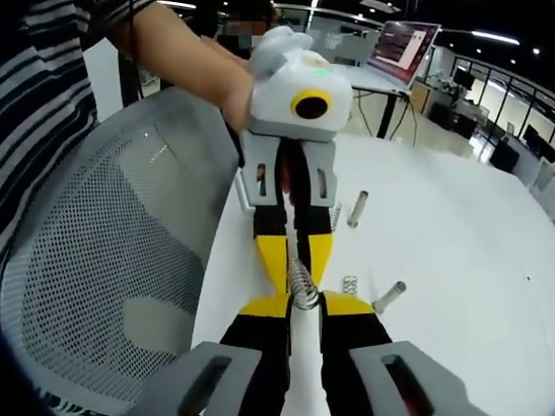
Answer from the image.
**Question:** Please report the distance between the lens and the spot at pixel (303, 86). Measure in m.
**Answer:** 0.118 meters, roughly.

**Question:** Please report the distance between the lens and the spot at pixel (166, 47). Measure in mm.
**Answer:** Its depth is about 169 millimeters.

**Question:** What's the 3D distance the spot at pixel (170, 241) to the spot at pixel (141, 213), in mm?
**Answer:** Close to 52 millimeters.

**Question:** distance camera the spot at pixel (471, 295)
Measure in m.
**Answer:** Looks like 0.194 meters.

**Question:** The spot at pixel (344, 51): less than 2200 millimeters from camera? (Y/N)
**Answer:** N

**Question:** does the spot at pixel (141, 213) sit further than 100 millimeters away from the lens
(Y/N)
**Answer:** Y

